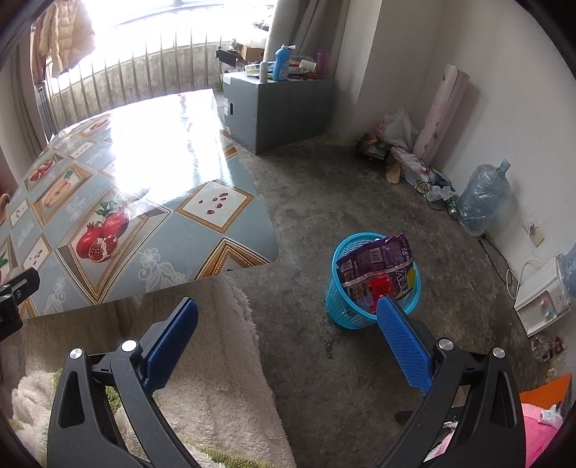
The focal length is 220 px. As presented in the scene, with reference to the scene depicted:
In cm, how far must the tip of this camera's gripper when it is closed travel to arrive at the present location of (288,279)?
59.4

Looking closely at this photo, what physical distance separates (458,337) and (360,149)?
1.082 m

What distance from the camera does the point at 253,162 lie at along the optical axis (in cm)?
108.4

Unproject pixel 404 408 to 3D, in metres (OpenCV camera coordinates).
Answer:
(0.369, 0.533, 0.464)

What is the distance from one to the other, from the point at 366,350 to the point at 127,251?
2.171 feet

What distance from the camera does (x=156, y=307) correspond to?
0.775 ft

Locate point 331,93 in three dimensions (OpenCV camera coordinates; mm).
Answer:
(270, -860, 1112)

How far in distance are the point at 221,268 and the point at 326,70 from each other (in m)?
1.326

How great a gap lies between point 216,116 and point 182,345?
455 mm

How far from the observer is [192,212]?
0.778 ft

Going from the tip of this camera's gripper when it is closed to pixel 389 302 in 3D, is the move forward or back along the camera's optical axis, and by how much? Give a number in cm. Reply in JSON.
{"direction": "back", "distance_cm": 3.0}

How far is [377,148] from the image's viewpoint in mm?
1107

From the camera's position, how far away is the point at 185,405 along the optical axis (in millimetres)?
153

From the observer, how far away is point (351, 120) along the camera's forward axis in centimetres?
118.3

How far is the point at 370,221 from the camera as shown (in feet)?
2.989

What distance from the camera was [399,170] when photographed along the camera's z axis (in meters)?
1.124

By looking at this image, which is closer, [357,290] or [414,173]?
[357,290]

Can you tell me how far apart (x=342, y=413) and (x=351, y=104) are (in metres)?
1.466

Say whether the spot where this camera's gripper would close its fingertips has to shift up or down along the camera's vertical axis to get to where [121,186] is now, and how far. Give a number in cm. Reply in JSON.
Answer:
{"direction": "up", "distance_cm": 11.2}

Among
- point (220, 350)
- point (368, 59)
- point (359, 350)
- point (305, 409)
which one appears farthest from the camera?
point (368, 59)

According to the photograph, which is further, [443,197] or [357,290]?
[443,197]

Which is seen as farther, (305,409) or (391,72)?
(391,72)

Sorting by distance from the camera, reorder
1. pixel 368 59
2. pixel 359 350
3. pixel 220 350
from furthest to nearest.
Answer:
pixel 368 59 → pixel 359 350 → pixel 220 350

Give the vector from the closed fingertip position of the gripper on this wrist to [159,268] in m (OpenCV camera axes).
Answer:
(-0.123, -0.007, 0.060)

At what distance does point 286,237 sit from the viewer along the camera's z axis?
0.818 metres

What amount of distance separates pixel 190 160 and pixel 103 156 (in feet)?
0.718

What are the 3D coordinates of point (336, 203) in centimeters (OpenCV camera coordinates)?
(22.4, -15.2, 95.8)
